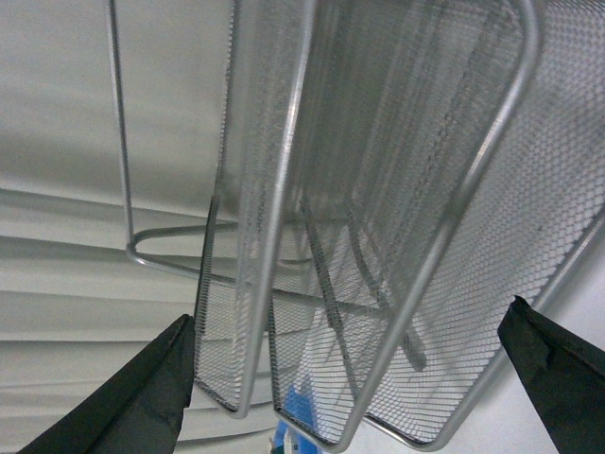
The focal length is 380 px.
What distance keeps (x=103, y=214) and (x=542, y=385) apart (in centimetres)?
49.3

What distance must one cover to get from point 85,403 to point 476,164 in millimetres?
120

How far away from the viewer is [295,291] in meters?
0.349

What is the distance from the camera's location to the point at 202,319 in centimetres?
30.5

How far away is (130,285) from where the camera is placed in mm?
528

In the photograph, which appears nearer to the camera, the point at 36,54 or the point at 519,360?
the point at 519,360

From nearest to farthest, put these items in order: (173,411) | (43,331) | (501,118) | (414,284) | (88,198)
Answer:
(173,411), (501,118), (414,284), (88,198), (43,331)

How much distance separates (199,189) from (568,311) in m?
0.437

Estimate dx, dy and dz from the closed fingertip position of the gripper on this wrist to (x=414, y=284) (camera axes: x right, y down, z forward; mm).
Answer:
(35, -2, 45)

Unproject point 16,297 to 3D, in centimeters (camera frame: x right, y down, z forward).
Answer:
(-40.3, 9.3, 52.4)

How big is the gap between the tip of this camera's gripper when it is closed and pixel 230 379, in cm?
17.1

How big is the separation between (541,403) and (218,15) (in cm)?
44.4

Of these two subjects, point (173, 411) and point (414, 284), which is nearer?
point (173, 411)

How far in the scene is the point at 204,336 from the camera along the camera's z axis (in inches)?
11.39

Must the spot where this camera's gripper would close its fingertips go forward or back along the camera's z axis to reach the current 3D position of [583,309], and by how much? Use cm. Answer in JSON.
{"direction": "forward", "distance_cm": 7.2}

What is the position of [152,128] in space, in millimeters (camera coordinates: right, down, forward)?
(-181, -125, 452)

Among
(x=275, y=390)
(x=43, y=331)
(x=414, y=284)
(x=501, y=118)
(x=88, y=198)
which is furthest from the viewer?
(x=43, y=331)

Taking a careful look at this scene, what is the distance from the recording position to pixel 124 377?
75mm

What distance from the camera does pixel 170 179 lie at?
0.491 meters

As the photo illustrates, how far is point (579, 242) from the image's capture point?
0.158 meters

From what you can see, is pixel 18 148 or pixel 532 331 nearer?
pixel 532 331

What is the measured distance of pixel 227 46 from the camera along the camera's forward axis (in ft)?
1.389

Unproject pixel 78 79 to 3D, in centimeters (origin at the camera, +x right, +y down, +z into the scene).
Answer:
(-24.1, -16.3, 40.1)

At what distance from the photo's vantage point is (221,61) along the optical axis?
1.410 feet

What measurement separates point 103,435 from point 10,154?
18.76 inches

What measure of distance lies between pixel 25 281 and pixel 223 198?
0.932 feet

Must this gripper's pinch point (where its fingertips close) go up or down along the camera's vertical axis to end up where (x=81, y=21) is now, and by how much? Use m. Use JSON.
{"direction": "up", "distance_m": 0.233}
